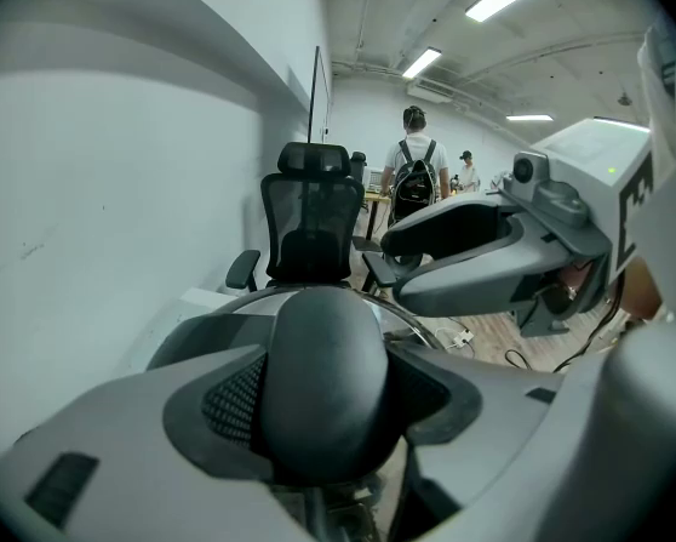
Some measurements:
The range from the camera to the surface at (325, 398) is 3.3 in.
The surface at (486, 353) lies at a distance from the surface at (324, 155) of about 77.3 in.
Behind the surface at (373, 255), at a greater camera distance, sits the surface at (364, 96), by 91.5 in.
The distance between the lens and the surface at (486, 353) is 52.2 in.
The camera depth at the surface at (324, 155) is 30.0 in.
The distance between the lens and the surface at (210, 237) is 24.0 in.
The range from the camera to the surface at (481, 152) is 136.1 in.
